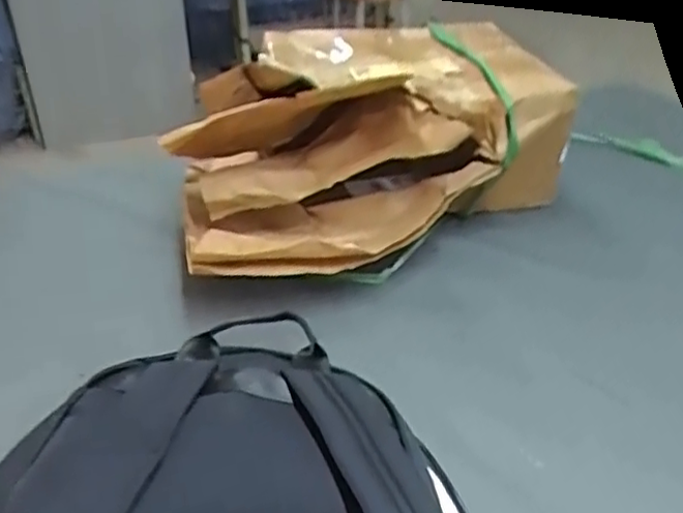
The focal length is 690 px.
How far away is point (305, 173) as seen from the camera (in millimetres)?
747

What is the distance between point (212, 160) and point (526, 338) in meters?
0.400

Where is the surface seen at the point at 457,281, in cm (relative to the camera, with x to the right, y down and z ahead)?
(11.5, 2.5, 68.0)

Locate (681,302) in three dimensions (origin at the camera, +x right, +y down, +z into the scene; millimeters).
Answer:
(342, 46, 690)

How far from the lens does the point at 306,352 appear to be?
1.834 ft

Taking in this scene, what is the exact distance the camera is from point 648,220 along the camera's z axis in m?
0.792

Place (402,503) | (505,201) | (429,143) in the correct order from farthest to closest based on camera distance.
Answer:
1. (505,201)
2. (429,143)
3. (402,503)

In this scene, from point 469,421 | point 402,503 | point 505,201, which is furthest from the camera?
point 505,201

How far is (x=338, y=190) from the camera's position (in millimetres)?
787

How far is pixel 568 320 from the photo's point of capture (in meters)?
0.665

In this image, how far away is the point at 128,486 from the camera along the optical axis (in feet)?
1.459

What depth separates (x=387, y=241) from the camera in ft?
2.236

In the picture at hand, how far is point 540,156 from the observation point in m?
0.769

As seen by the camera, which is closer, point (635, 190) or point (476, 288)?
point (476, 288)

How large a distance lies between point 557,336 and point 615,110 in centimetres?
45.1

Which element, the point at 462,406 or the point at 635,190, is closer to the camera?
the point at 462,406

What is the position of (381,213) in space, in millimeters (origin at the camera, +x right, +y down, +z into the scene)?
(44, -48, 762)

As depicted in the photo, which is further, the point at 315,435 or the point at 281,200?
the point at 281,200

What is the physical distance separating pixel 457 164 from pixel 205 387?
1.222ft

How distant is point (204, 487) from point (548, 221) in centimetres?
50.6

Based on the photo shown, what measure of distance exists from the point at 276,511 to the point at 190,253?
0.300 m

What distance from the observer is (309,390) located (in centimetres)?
51.4

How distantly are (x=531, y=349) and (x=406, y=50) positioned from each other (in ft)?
1.420
